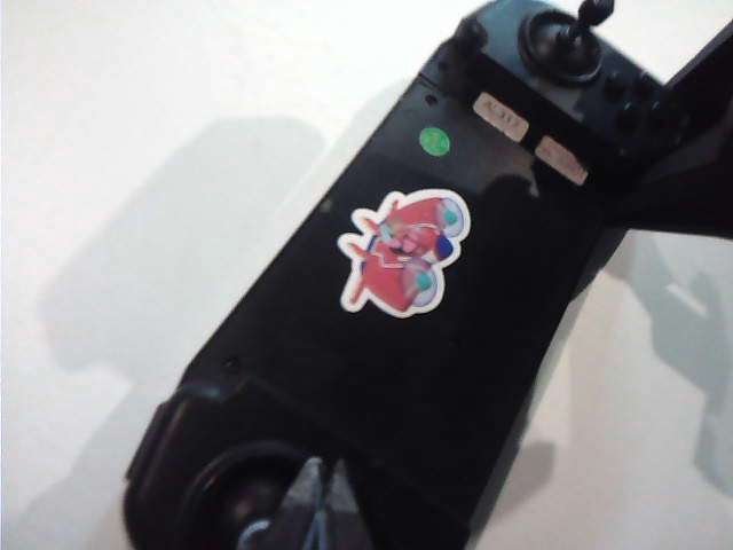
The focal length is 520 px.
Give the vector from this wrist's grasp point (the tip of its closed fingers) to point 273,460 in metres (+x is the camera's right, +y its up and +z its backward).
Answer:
(-0.012, -0.001, -0.015)

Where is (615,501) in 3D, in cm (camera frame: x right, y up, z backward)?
(8.0, -7.6, -17.6)

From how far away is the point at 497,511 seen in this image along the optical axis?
161mm

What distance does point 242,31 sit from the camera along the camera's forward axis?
18.3cm

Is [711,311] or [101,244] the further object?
[711,311]

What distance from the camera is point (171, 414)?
11.0 centimetres

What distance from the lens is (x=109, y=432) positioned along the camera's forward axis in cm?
13.6

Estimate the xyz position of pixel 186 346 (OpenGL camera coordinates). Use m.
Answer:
(-0.054, -0.020, -0.148)

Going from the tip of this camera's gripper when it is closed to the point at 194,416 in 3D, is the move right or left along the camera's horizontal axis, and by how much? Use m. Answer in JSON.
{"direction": "left", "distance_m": 0.029}

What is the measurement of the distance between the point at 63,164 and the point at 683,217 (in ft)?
0.586

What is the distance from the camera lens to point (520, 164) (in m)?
0.163

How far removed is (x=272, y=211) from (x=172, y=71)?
5.6 cm

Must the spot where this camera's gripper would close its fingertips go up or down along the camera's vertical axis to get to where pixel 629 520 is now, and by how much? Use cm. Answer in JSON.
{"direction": "down", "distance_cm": 4.4}

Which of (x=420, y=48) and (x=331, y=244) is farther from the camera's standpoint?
(x=420, y=48)

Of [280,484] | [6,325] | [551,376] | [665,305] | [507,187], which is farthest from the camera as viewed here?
[665,305]

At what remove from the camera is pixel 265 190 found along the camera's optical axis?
16.9 centimetres

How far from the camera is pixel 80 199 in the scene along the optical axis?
0.490 ft

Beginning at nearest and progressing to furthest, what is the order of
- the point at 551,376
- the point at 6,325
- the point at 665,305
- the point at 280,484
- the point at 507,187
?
the point at 280,484 < the point at 6,325 < the point at 507,187 < the point at 551,376 < the point at 665,305

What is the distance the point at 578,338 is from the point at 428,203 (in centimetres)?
8.3

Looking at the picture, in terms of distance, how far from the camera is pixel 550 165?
0.166 meters

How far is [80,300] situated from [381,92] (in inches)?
4.88

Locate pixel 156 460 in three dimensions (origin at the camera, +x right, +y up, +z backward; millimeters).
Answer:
(-45, -37, -106)

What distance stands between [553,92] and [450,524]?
12.8cm

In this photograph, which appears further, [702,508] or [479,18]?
[702,508]

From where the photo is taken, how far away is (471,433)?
131 mm

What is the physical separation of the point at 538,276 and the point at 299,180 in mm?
83

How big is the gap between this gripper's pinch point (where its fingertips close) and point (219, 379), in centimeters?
3.8
